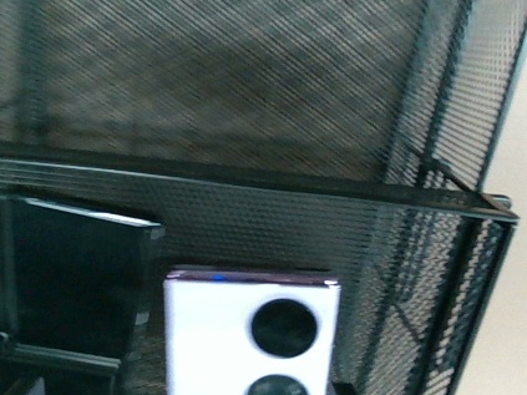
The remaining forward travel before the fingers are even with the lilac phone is 56 millimetres.
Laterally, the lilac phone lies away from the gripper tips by 26 millimetres right.
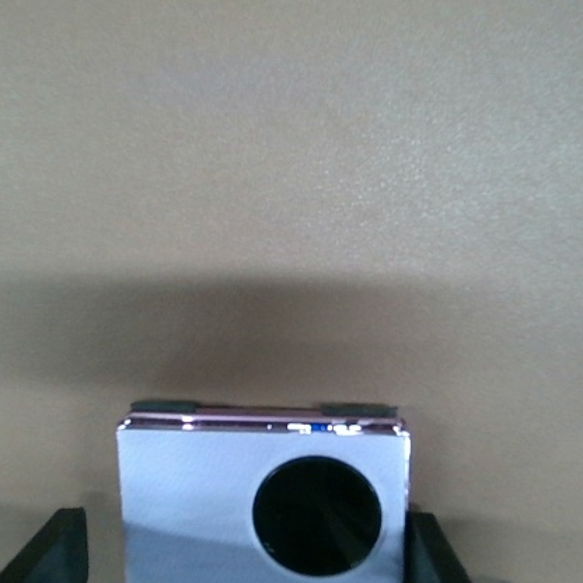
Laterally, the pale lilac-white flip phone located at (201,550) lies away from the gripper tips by 12 millimetres left.
